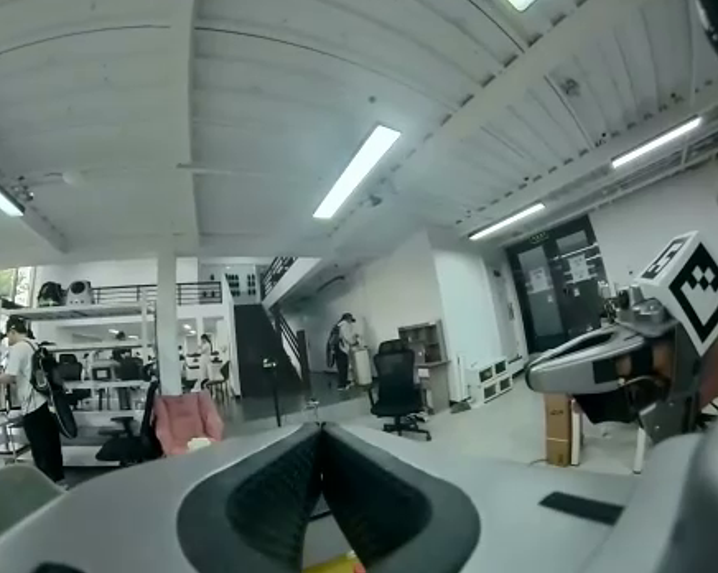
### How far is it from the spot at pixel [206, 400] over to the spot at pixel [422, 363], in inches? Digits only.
122.1

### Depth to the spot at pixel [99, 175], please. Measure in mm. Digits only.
1427

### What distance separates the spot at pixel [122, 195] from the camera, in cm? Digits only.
176.7

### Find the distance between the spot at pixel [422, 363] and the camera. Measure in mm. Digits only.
3855

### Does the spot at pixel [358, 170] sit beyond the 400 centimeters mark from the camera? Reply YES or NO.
NO.

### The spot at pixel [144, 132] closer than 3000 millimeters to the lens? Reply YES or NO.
YES.

